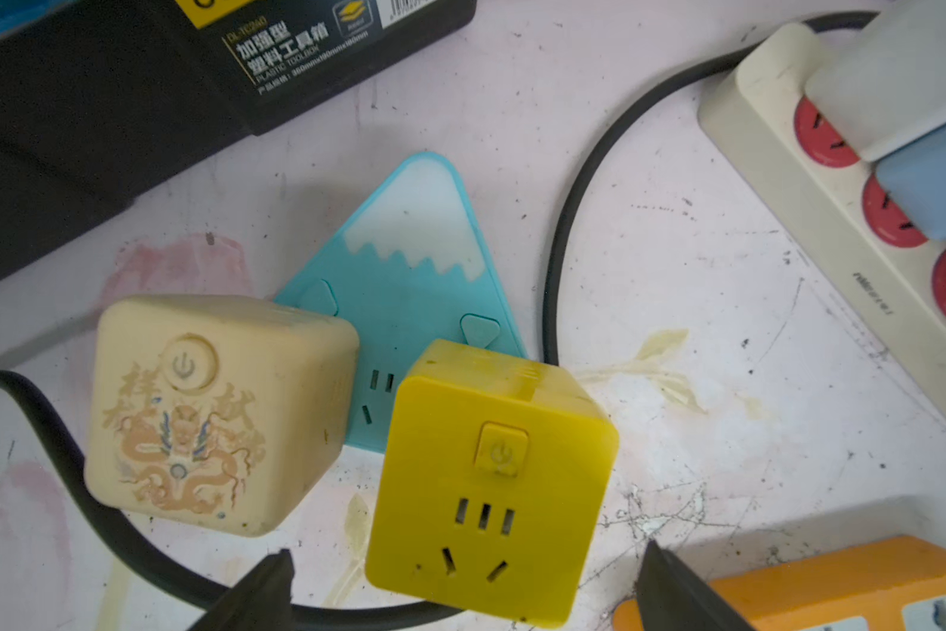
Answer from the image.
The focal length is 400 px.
(1) If the cream dragon cube @ (214, 415) were pushed straight toward the yellow cube plug @ (492, 485), which way would it move from the camera's view, right or left?
Solution: right
(2) Shifting my gaze from the teal mountain-shaped socket @ (417, 247) to the cream dragon cube @ (214, 415) in this shot, do my eyes move right or left?
Solution: left
(3) Would the teal mountain-shaped socket @ (417, 247) have a smaller row number than the cream dragon cube @ (214, 415) in an image array where row 0 is the top?
Solution: yes
(4) To make 'the teal mountain-shaped socket @ (417, 247) is ___ the camera than the cream dragon cube @ (214, 415)' true, which would you put in the blank, farther from or closer to?
Solution: farther from
